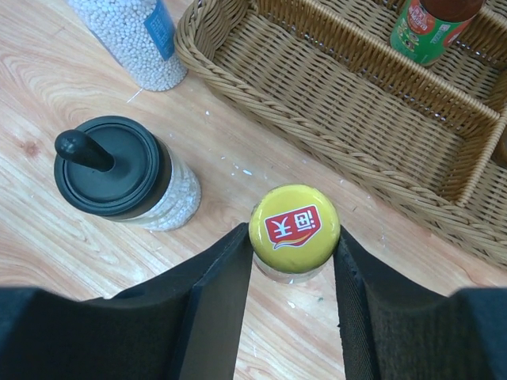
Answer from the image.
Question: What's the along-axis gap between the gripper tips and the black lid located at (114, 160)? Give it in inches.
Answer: Approx. 2.4 in.

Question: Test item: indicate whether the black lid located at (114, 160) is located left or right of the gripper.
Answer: It's left for the black lid located at (114, 160).

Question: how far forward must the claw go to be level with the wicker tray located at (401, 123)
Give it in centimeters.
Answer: 18.1 cm forward.

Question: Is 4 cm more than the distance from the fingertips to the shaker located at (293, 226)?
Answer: yes

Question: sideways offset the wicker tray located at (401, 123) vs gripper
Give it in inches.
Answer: Estimate: 3.9 in right.

